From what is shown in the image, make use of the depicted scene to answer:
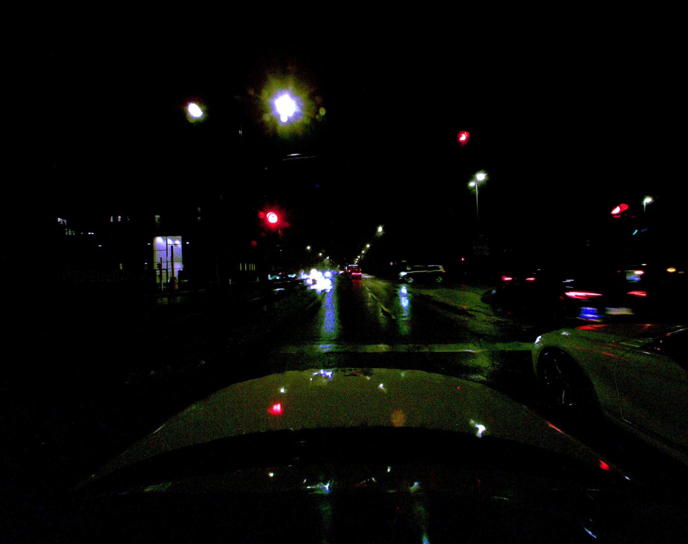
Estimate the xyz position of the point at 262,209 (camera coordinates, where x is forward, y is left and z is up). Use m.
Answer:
(8.84, 2.97, 2.06)

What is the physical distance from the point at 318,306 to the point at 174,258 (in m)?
25.0

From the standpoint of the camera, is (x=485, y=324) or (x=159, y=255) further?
(x=159, y=255)

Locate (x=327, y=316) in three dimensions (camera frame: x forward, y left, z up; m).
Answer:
(9.01, 0.74, -1.58)

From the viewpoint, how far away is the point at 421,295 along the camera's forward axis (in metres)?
15.3

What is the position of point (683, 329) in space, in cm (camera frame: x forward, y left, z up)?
(195, -253, -44)

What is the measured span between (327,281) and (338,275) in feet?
6.89

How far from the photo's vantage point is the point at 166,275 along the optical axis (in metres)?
34.3

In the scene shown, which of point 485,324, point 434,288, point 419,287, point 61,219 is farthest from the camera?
point 419,287

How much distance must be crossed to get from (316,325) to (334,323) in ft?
1.78

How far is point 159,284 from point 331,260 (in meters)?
23.0

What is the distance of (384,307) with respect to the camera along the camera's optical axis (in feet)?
35.6

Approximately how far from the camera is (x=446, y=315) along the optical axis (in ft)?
28.3

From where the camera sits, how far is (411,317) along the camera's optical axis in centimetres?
829

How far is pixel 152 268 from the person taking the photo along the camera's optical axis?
27539mm

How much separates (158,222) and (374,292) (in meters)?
43.0

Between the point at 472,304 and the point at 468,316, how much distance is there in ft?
9.71

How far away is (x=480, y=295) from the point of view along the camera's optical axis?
14379 mm

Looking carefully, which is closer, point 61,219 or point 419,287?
point 61,219

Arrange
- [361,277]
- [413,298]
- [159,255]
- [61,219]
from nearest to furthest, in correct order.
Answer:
[61,219] < [413,298] < [159,255] < [361,277]

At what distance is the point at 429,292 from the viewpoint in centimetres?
1633

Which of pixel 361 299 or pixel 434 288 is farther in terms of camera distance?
pixel 434 288

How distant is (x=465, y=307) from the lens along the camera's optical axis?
10235mm
